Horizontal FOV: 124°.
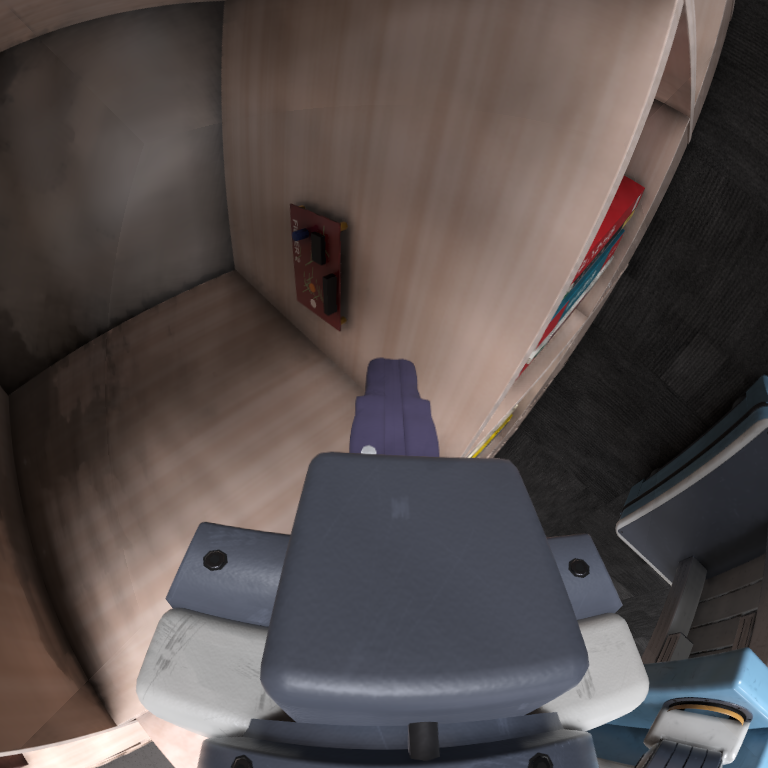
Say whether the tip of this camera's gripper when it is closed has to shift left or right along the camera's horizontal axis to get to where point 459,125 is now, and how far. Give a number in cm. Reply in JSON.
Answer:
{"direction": "right", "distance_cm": 3.1}

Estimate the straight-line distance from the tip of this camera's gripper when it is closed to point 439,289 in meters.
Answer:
0.061

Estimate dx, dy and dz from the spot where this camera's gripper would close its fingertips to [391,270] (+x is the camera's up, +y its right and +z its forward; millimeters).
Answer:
(66, 1, 44)

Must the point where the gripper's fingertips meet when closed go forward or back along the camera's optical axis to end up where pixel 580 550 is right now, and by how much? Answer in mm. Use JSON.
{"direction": "back", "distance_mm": 111}

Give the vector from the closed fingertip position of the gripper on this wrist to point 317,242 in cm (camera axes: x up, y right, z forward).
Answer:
(9.3, -4.9, 6.1)

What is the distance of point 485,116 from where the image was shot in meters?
0.118

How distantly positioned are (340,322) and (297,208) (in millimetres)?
94

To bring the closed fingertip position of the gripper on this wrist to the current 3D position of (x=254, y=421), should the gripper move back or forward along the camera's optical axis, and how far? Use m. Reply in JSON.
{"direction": "forward", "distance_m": 0.109}

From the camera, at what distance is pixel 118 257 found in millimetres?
292

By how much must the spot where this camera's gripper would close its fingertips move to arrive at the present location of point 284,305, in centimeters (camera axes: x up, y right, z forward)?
(7.6, -10.5, 18.0)

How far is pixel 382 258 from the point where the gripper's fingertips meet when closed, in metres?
0.086

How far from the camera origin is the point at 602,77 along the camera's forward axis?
7.5 centimetres

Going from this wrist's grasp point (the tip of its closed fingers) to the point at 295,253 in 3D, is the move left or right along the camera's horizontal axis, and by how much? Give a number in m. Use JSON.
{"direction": "left", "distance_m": 0.074}

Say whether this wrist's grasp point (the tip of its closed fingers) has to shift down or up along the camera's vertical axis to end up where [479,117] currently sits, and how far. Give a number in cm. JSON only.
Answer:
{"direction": "up", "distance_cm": 11.1}

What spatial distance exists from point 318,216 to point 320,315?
86mm

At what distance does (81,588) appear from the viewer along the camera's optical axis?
161mm

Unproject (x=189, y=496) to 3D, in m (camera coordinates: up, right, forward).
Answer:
(-0.084, -0.145, 0.228)

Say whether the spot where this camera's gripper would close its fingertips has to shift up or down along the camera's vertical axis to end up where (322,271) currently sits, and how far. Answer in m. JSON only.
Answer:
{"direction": "up", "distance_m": 0.078}

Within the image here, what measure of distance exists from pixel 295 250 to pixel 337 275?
54mm

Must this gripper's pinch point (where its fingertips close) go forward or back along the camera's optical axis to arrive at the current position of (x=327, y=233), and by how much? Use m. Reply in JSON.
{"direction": "forward", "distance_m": 0.054}
